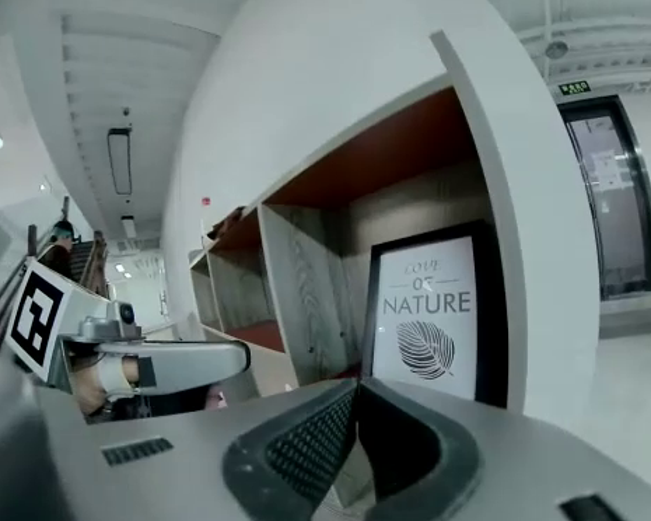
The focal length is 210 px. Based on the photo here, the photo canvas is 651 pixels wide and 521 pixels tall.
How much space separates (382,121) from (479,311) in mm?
191

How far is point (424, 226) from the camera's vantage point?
0.833 feet

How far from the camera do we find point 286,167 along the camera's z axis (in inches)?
17.39

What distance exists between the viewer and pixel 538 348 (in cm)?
15.6

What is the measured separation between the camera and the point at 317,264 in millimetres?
327

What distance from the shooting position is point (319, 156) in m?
0.190

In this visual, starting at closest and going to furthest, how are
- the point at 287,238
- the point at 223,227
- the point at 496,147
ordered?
the point at 496,147 < the point at 287,238 < the point at 223,227

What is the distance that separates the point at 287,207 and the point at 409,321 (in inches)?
8.89

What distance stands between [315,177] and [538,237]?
0.254 meters

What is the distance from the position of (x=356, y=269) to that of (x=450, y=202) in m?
0.175

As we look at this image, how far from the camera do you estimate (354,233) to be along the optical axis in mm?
338

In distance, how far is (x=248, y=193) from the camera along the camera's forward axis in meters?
0.574

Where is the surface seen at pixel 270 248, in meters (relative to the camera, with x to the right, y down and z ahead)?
(-0.072, -0.016, 0.277)

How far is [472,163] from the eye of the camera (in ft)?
0.664

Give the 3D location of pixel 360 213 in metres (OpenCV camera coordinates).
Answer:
(0.054, -0.074, 0.327)

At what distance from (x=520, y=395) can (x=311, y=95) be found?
535 millimetres

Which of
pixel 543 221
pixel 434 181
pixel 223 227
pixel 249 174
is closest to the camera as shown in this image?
pixel 543 221

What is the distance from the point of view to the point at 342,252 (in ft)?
1.181

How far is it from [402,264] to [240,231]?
303 millimetres

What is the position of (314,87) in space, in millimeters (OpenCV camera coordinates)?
(-32, -350, 371)

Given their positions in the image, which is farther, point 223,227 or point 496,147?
point 223,227

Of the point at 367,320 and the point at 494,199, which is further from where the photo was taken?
the point at 367,320

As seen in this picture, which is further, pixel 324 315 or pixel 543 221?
pixel 324 315
